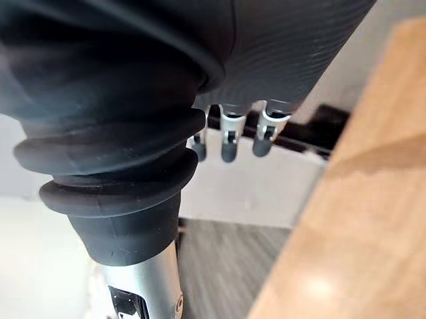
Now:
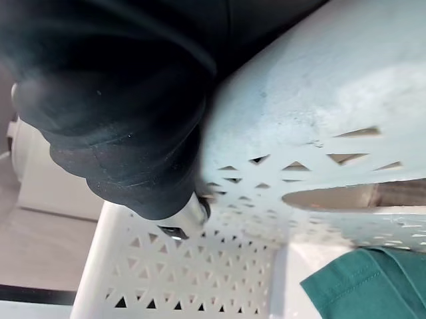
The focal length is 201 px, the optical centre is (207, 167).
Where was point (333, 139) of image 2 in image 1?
out of view
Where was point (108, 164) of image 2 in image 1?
moved
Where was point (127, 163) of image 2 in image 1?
moved
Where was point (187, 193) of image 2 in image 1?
on the gripper
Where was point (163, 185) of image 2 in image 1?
on the gripper
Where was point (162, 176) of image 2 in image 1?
on the gripper
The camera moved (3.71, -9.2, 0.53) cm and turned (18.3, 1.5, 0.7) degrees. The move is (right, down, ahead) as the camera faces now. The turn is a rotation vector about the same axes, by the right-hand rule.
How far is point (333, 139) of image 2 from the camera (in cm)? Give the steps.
In image 1: out of view, so can't triangulate
Depth ≈ 5.2 cm
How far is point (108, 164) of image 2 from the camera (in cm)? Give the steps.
In image 1: it moved, so can't triangulate
Depth ≈ 5.6 cm
